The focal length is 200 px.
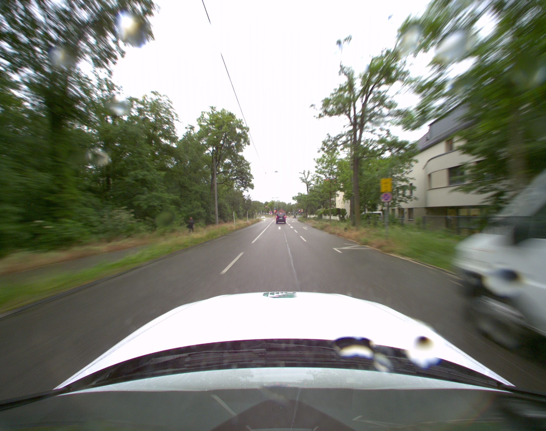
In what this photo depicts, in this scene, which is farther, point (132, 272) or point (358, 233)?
point (358, 233)

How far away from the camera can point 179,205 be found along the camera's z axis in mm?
27532

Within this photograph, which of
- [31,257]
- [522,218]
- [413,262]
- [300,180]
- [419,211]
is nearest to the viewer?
[522,218]

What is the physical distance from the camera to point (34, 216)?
1108cm

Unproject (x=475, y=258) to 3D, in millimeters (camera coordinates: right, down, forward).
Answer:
(2603, 569, 2678)

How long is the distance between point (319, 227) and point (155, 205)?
15838 mm

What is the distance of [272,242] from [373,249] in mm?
5301

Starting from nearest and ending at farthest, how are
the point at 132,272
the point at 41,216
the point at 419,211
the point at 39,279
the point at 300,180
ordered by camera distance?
the point at 39,279, the point at 132,272, the point at 41,216, the point at 419,211, the point at 300,180

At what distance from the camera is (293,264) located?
647cm

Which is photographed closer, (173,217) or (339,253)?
(339,253)

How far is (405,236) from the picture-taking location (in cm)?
863

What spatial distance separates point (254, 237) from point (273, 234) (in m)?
2.14

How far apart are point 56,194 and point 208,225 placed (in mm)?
21582

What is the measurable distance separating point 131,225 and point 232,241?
9.11 metres

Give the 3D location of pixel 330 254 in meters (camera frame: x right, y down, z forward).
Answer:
(2.13, 1.57, 8.12)

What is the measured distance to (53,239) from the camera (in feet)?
33.3

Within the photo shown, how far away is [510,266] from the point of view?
226 centimetres

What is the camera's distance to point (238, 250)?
30.8ft

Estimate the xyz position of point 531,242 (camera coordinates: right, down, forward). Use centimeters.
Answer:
(257, 28, 206)

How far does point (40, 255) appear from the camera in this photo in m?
8.45

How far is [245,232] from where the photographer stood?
1951 cm

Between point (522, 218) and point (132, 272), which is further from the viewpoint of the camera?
point (132, 272)

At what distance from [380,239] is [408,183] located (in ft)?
50.3
